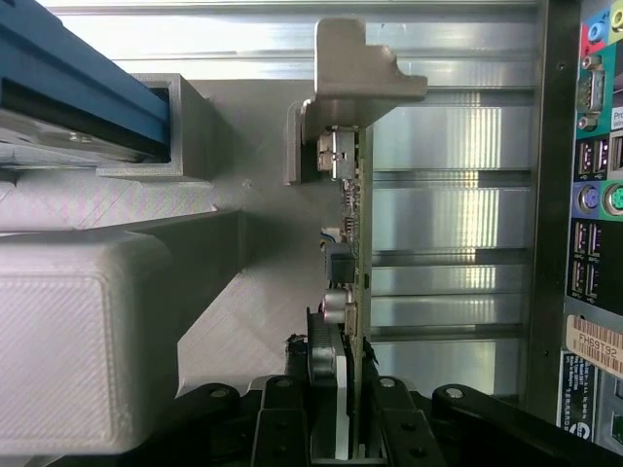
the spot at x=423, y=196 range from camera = 0.19 m
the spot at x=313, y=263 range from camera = 0.19 m
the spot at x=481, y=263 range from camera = 0.20 m
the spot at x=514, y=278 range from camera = 0.20 m
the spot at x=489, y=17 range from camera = 0.18 m
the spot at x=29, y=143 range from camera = 0.10 m
